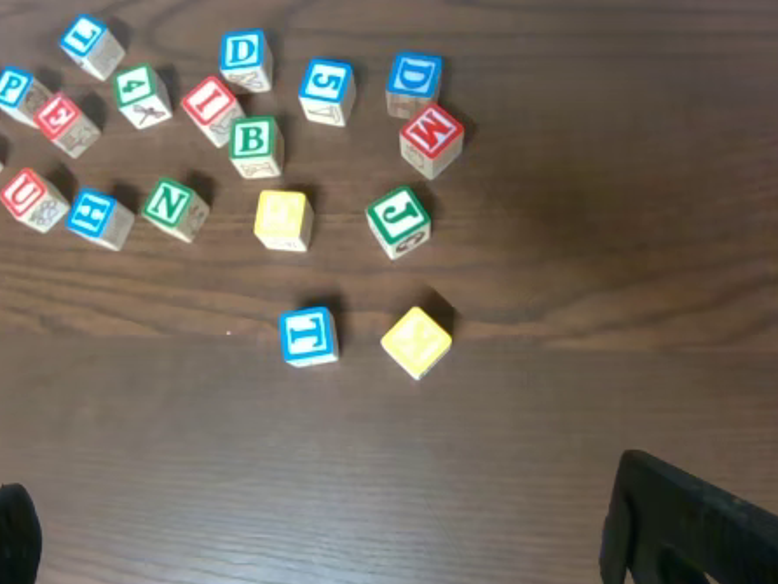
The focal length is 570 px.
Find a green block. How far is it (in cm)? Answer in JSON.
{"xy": [400, 217], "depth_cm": 34.6}
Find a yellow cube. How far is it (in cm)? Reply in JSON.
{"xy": [414, 342], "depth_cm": 32.9}
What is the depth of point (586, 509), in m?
0.32
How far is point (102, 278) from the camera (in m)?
0.41
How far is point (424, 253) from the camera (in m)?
0.37
